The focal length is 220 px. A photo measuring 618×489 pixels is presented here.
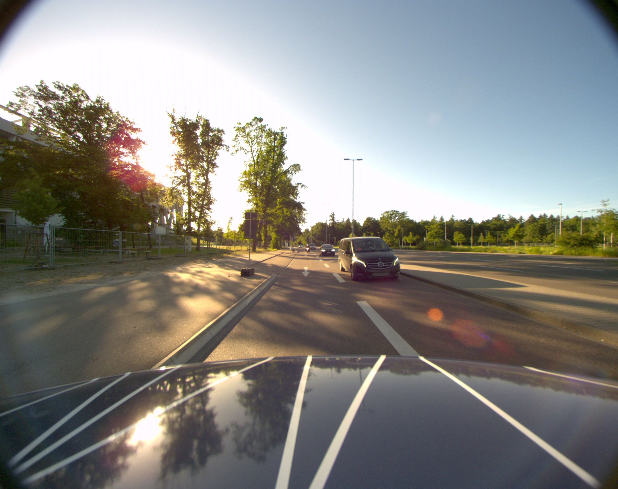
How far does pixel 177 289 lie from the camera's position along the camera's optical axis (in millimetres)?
7514

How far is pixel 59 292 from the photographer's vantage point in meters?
6.52

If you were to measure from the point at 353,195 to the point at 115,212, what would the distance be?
27.9 metres

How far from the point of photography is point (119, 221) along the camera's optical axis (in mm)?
27192

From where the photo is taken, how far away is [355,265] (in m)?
9.28

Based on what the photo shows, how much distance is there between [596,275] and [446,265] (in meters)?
6.14

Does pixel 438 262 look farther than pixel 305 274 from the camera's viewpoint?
Yes

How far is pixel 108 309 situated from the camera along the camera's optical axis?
5.12m

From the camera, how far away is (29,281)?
7886mm

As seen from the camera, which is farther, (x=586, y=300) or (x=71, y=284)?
(x=71, y=284)

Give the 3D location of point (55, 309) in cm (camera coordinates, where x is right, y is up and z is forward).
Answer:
(-591, -144, 503)

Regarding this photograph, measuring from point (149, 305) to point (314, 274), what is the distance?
8065mm

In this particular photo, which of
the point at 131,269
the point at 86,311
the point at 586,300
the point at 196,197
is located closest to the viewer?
the point at 86,311

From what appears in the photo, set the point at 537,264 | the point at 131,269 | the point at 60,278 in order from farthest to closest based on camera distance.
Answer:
1. the point at 537,264
2. the point at 131,269
3. the point at 60,278

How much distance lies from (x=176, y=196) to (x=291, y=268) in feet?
70.1

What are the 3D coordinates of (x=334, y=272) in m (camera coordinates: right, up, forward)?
(1.43, -1.51, 12.67)

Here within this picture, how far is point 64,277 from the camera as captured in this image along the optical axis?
893 centimetres

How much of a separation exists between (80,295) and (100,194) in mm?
24173

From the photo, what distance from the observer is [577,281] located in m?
8.49

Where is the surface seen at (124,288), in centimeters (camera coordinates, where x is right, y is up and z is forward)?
(-634, -142, 743)

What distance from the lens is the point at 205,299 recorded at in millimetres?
6199

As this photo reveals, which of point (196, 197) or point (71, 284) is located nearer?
point (71, 284)

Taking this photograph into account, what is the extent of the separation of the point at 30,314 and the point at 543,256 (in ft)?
105
